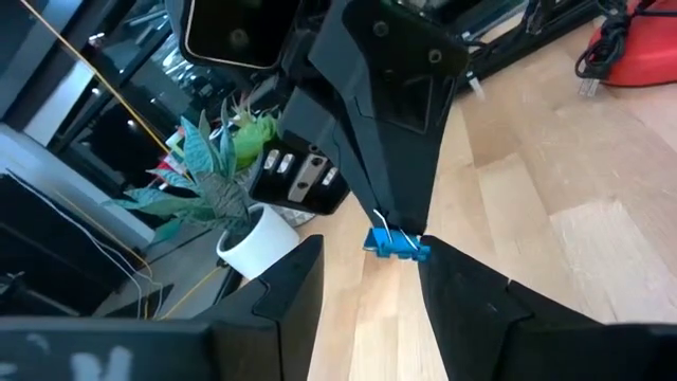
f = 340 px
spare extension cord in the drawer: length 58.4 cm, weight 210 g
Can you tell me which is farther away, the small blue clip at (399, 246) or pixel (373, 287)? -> Pixel (373, 287).
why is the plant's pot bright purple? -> it isn't purple, the pot is white
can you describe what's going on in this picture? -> black robotic gripper parts reach over a light wood surface, with a small blue object between them. on the left there's a leafy potted plant, some loose cables and dark windows. something red with a black cord sits in the top right corner.
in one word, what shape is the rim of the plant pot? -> round
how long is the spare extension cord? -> 58.4 cm
